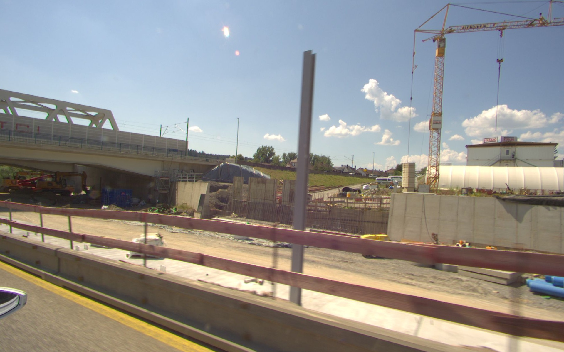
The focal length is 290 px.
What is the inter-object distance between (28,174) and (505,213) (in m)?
74.7

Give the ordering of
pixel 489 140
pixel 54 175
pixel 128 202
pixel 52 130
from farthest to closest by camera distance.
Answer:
pixel 489 140
pixel 54 175
pixel 52 130
pixel 128 202

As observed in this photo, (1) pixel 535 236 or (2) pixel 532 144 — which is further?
(2) pixel 532 144

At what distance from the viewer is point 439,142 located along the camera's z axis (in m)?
38.1

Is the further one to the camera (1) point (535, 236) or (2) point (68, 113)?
(2) point (68, 113)

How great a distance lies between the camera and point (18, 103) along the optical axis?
169 ft

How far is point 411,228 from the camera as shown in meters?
24.6

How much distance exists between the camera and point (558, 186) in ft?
141

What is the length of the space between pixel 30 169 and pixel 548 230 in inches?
3483

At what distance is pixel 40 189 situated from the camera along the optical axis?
4929 cm

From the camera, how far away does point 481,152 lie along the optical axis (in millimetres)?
64122

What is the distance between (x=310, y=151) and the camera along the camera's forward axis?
674 centimetres

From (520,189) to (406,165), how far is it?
2183cm

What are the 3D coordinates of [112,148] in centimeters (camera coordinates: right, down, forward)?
(-2565, -472, 4355)

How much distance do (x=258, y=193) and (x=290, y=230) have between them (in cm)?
838

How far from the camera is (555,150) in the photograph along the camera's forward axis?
5671 cm

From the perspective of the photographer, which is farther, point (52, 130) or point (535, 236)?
point (52, 130)

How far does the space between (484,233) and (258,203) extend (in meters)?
22.9

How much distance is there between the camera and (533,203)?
824 inches

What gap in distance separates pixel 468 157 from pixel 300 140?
7244cm

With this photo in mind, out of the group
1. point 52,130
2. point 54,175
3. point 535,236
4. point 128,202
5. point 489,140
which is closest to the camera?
point 535,236

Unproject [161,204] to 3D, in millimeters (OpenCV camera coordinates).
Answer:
(-17027, 3157, 40679)

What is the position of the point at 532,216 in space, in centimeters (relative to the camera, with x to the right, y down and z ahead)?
(1805, 241, 2079)
